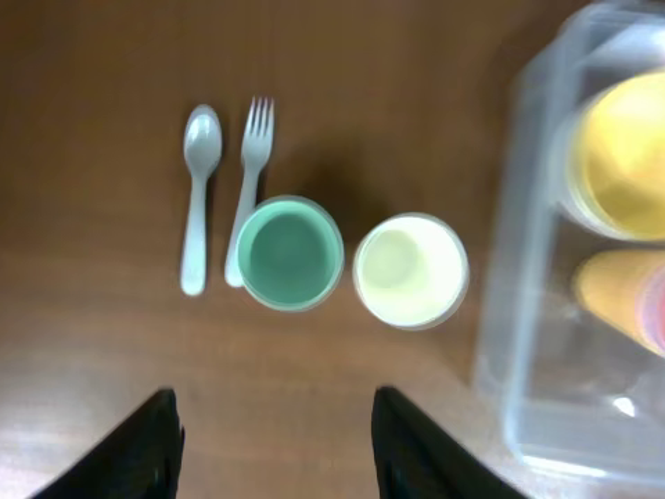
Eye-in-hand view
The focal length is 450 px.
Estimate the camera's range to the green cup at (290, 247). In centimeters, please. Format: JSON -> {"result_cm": 34.5}
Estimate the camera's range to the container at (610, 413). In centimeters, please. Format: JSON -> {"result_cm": 40.7}
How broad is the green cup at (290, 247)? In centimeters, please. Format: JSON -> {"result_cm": 7.8}
